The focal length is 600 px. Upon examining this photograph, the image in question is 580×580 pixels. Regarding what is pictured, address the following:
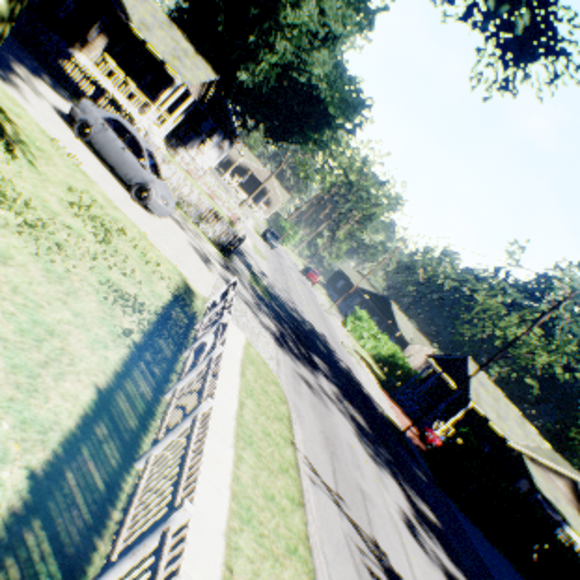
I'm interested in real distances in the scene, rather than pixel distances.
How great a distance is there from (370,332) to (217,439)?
57.7 m

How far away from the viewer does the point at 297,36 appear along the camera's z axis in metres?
40.0

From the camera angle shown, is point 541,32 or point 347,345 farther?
point 347,345

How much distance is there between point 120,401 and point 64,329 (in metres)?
1.39

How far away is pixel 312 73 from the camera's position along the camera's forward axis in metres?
44.5

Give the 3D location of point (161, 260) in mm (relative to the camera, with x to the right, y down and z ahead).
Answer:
(-3832, -865, 17217)

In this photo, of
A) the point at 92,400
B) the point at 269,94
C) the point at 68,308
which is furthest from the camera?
the point at 269,94

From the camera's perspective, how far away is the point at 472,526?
30608mm

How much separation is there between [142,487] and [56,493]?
108 cm

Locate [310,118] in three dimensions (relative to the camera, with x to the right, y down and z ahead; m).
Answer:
(1.28, -12.52, 44.26)

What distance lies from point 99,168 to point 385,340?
5135 cm

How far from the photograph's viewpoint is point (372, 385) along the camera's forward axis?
42253 mm

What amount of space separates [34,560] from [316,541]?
6.89 m

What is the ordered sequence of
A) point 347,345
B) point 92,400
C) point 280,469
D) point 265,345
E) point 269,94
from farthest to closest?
point 347,345 → point 269,94 → point 265,345 → point 280,469 → point 92,400

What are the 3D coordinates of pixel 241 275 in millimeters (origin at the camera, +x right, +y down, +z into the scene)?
(-2448, -698, 28574)

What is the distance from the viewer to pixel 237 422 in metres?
11.7

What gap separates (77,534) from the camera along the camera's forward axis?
552 centimetres

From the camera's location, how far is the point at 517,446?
45.0 metres

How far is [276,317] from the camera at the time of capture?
28.1 metres

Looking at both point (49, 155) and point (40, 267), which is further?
point (49, 155)

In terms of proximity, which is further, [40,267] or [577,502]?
[577,502]

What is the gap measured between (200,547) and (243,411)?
552cm

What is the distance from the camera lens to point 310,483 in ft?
43.1
